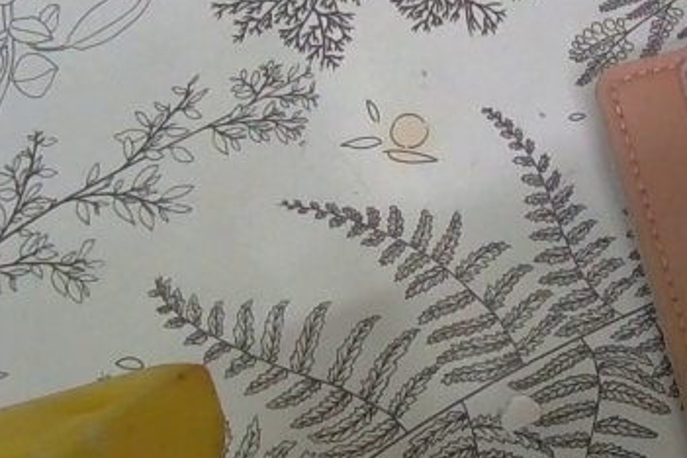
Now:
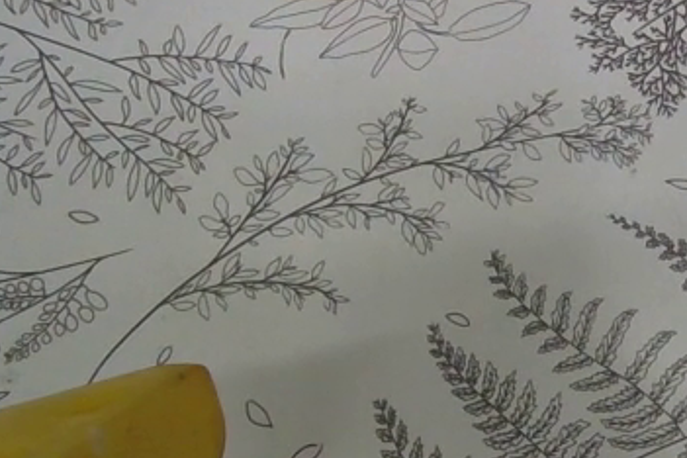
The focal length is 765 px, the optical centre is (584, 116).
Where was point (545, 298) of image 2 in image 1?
[223, 315]
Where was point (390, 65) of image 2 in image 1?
[8, 101]
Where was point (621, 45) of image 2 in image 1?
[266, 1]
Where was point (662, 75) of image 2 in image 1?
[320, 21]
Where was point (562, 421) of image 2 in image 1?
[264, 447]
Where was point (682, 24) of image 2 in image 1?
out of view
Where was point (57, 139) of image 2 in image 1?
out of view
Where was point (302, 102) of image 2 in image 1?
out of view
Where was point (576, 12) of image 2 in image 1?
out of view
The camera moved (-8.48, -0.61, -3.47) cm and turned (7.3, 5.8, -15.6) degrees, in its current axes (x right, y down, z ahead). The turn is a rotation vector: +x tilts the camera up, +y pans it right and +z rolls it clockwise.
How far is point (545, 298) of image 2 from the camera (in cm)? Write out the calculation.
Match in image 1: (223, 315)
Lens distortion: small
Without the rotation = (223, 315) rotated by (-7.3, -5.8, 15.6) degrees = (50, 310)
Shift in x = 50 − 545 = -495 px
Pixels from centre = 50 − 584 = -534 px
Depth = (focal length × move right − pixels from centre × move ahead) ÷ shift = (765 × (-8.48) − (-534) × (-3.47)) ÷ (-495) = (-6487.2 − 1852.98) ÷ (-495) = -8340.18 ÷ (-495) = 16.8 cm
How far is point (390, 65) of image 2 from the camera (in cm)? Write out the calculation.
Match in image 1: (8, 101)
Lens distortion: too large to triangulate
Depth ≈ 17.8 cm
